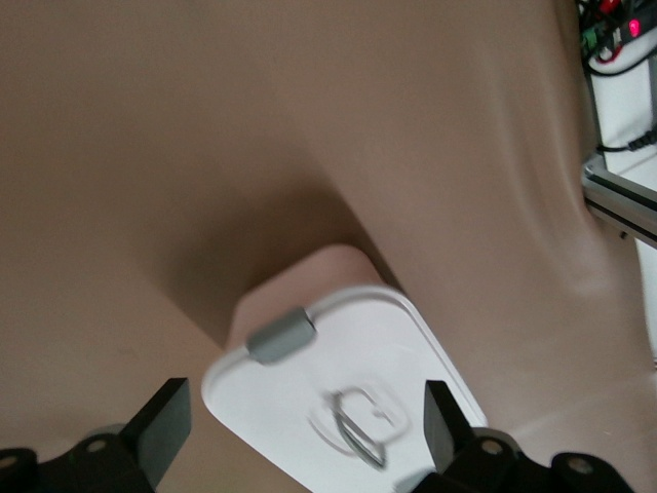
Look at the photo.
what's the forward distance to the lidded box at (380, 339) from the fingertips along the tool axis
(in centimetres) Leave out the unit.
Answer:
22.4
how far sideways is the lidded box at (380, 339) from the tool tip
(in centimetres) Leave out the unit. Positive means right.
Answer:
5.8
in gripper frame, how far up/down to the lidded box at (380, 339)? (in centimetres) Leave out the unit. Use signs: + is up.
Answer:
-4.5
